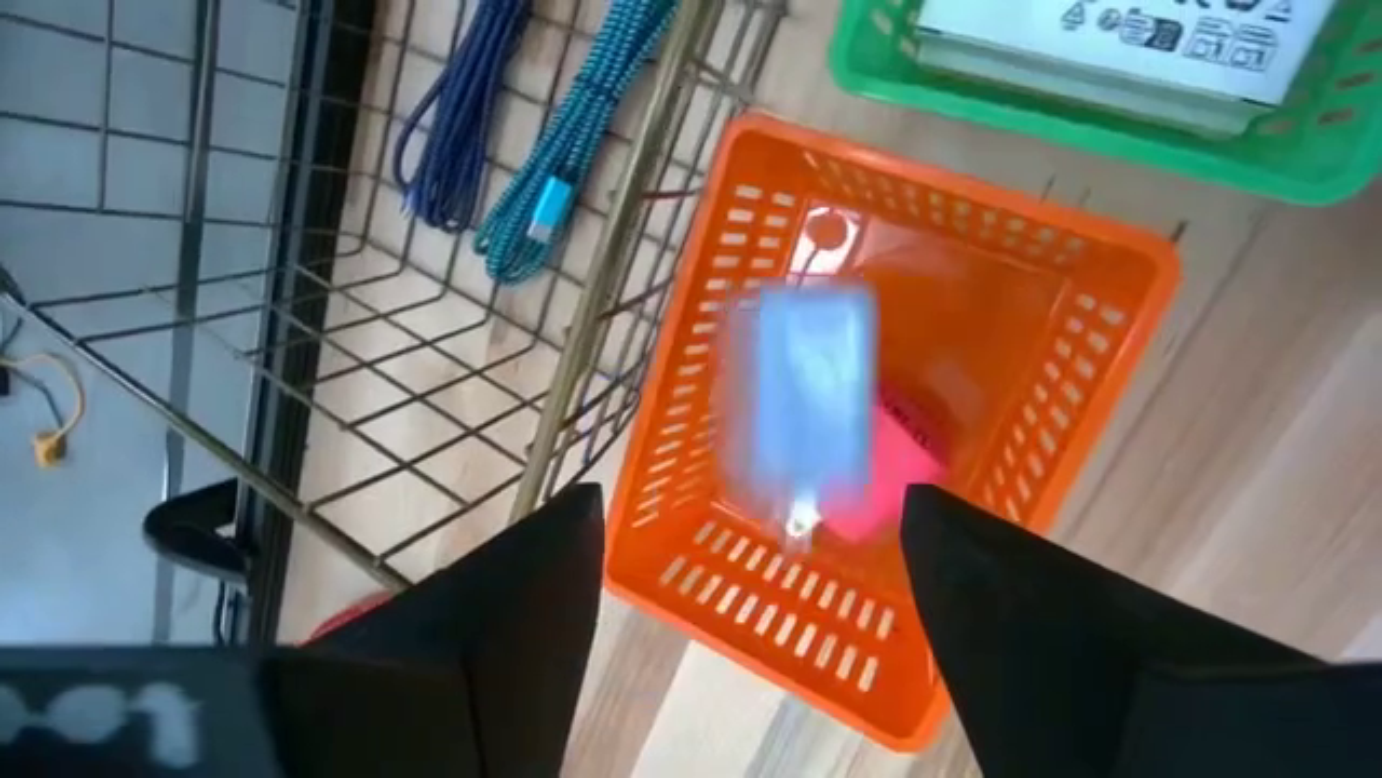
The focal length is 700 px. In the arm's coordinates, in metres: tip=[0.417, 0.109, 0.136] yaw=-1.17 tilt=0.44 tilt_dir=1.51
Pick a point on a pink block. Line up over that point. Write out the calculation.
Pink block: pixel (903, 465)
Where the gripper would land: (883, 398)
Offset right in the image ≈ 0.007 m
Offset up in the image ≈ -0.022 m
Image right, in the arm's axes = (cos(yaw), sin(yaw)) = (cos(-1.17), sin(-1.17)) = (0.390, -0.921)
Image up, in the arm's axes = (-sin(yaw), cos(yaw)) = (0.921, 0.390)
Move = offset right * image right + offset up * image up = 0.007 * (0.390, -0.921) + (-0.022) * (0.921, 0.390) = (-0.018, -0.015) m
Goal = tip + move = (0.417, 0.109) + (-0.018, -0.015) = (0.399, 0.094) m
Length of the move = sqrt((-0.018)^2 + (-0.015)^2) = 0.023 m
Lined up before moving (within 0.02 m)? 0.023 >= 0.02, so no
